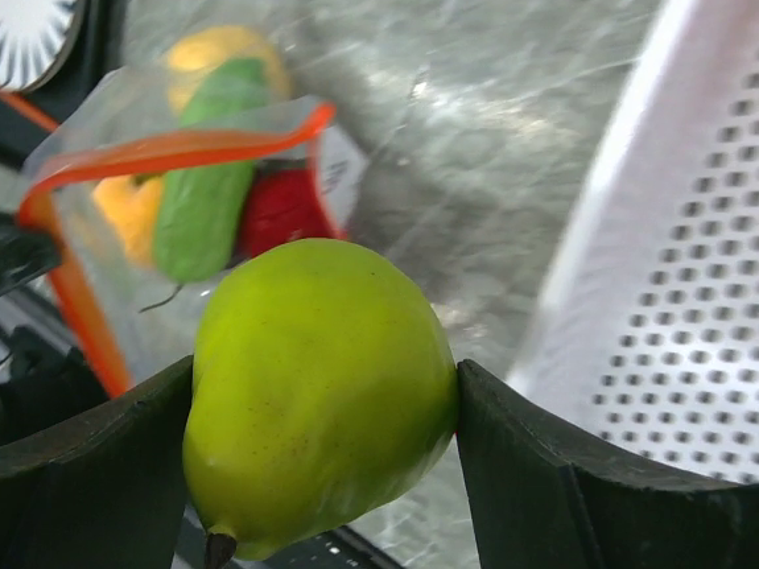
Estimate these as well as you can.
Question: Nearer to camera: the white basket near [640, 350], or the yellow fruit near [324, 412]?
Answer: yellow fruit

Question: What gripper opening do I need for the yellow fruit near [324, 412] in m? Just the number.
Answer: 0.067

